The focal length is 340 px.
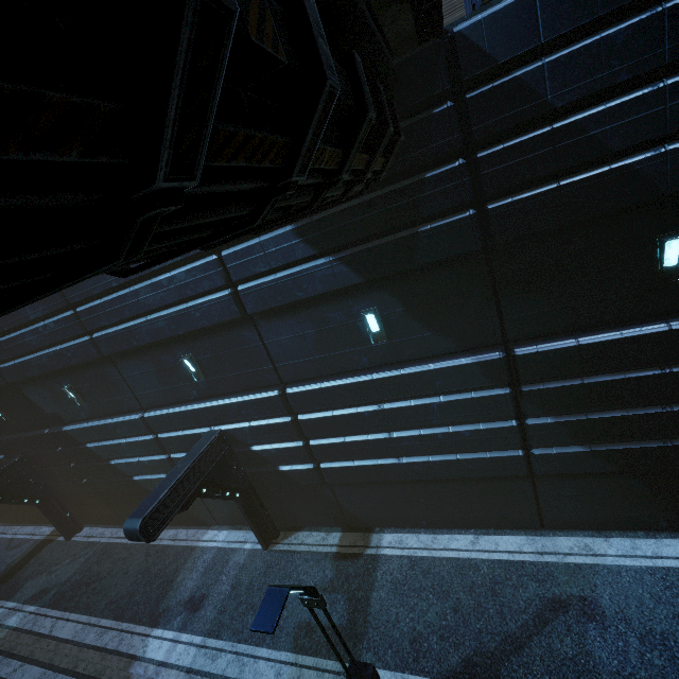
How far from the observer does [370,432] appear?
9.76 metres

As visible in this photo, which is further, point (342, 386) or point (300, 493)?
point (300, 493)

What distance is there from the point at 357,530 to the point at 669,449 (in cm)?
896

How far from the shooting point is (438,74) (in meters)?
5.77

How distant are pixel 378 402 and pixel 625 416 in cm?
549

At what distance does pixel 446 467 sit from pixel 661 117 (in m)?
8.31

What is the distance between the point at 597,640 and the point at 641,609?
4.03 ft

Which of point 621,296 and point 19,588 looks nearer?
point 621,296

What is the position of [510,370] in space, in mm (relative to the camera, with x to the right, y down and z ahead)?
(4085, 746, 8094)

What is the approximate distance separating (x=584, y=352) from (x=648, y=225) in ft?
8.37

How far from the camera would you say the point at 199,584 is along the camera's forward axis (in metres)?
12.0

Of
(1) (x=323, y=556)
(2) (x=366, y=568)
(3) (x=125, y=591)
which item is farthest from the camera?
(3) (x=125, y=591)

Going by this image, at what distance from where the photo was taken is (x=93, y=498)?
16219mm

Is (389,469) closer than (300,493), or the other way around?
(389,469)

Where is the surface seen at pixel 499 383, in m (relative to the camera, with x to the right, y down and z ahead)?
(3.69, 1.02, 7.86)

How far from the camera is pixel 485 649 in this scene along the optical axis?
25.4 ft

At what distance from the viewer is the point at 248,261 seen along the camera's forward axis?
8.28m

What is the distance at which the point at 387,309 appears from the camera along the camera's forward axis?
26.4 feet

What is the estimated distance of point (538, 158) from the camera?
19.3 ft

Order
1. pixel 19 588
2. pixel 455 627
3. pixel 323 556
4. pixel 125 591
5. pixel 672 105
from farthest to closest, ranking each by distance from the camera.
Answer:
1. pixel 19 588
2. pixel 125 591
3. pixel 323 556
4. pixel 455 627
5. pixel 672 105

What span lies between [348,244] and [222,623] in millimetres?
11833

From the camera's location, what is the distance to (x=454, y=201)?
652cm

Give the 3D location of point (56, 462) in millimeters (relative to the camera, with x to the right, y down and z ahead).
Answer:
(-12713, 5510, 15266)
